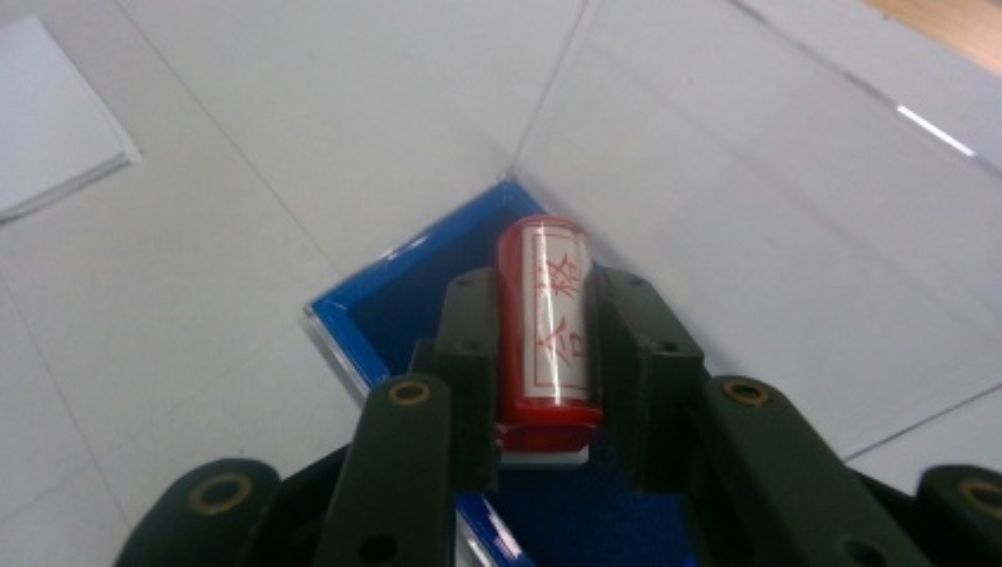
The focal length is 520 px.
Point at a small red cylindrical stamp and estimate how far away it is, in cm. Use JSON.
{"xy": [547, 393], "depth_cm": 9.1}
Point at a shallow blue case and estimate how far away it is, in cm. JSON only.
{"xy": [580, 523], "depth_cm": 13.8}
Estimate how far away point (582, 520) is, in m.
0.139
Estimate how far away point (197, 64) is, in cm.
23.2
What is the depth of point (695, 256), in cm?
19.6
